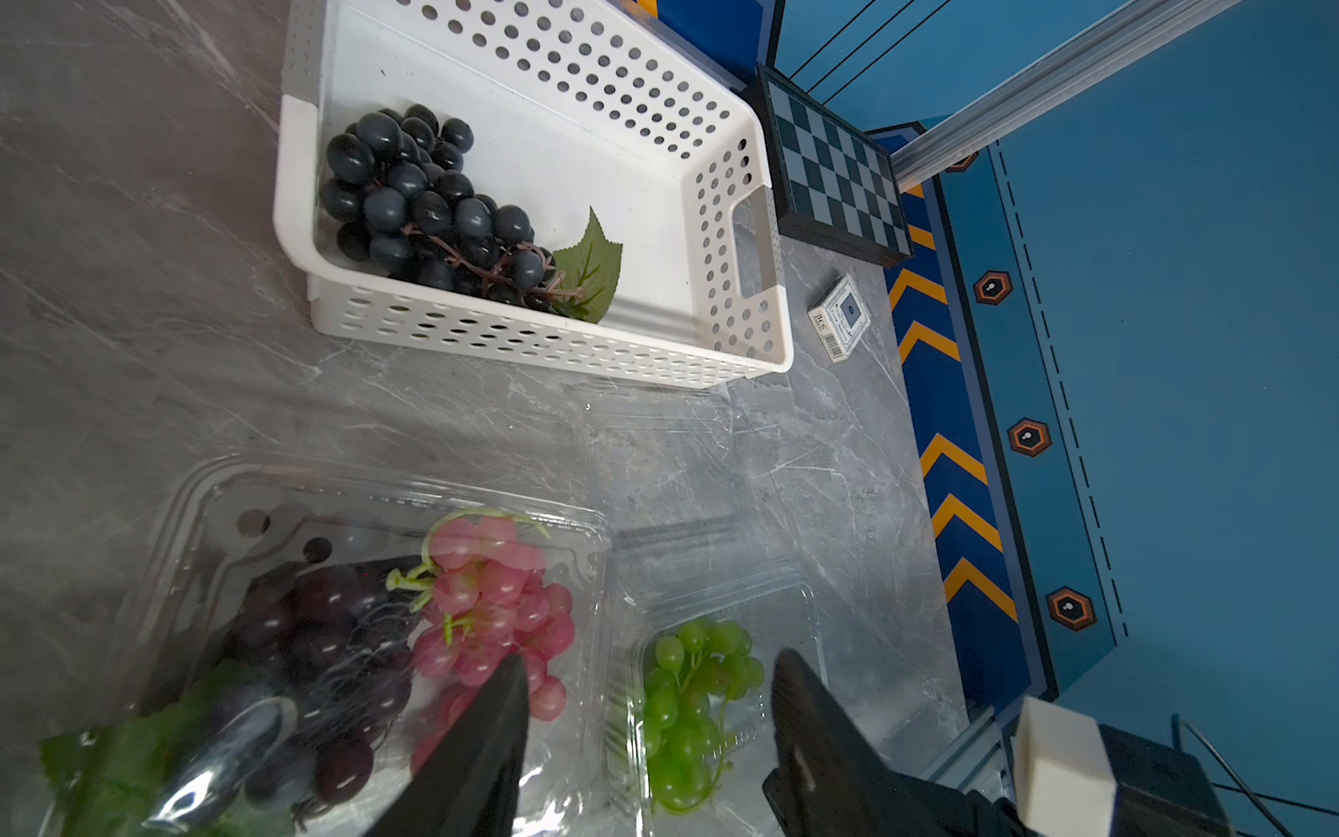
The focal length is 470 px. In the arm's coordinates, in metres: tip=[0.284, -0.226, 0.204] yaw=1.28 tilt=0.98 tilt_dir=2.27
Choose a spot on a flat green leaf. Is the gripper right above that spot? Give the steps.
Flat green leaf: at (590, 264)
Going straight down, the gripper lands at: (454, 623)
Error right in the image ≈ 0.063 m
Error up in the image ≈ 0.188 m
Image right, in the arm's axes = (cos(yaw), sin(yaw)) = (cos(1.28), sin(1.28)) = (0.287, 0.958)
Image up, in the arm's axes = (-sin(yaw), cos(yaw)) = (-0.958, 0.287)
Move = error right * image right + error up * image up = 0.063 * (0.287, 0.958) + 0.188 * (-0.958, 0.287) = (-0.162, 0.114) m
Target = tip + move = (0.284, -0.226) + (-0.162, 0.114) = (0.122, -0.112) m
Distance to move = sqrt((-0.162)^2 + 0.114^2) = 0.198 m
Lined up (within 0.02 m)? 0.198 >= 0.02, so no
